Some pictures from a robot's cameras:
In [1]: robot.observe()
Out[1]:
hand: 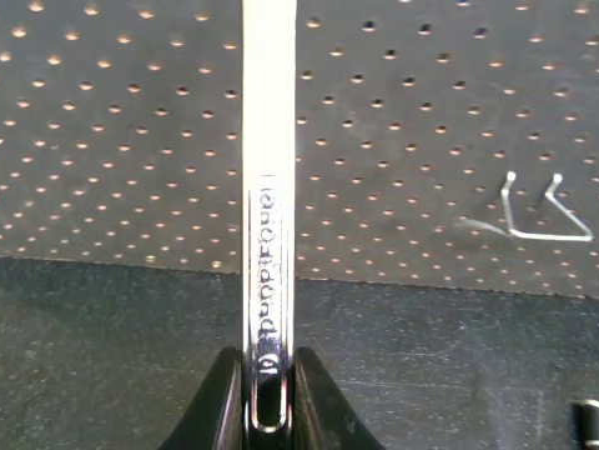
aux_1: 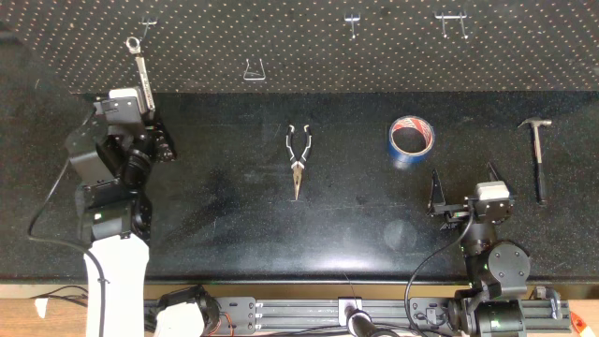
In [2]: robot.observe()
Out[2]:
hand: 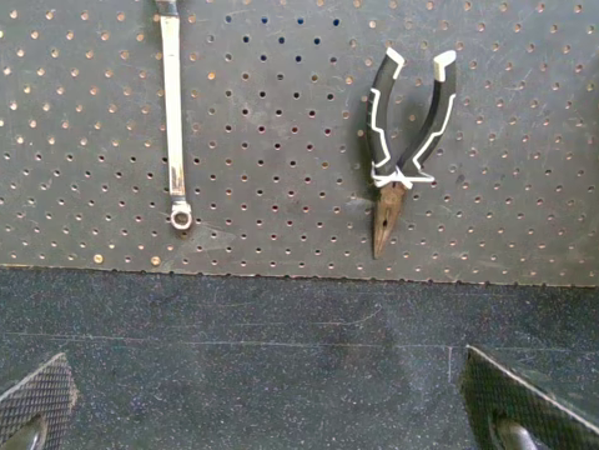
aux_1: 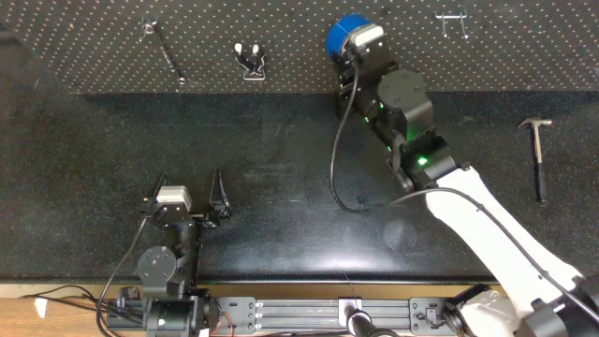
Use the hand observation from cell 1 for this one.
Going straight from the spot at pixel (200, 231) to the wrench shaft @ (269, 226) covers 21cm.
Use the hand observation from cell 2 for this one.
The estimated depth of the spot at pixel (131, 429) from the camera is 23cm.
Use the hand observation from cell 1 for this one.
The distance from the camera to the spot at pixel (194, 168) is 25cm.
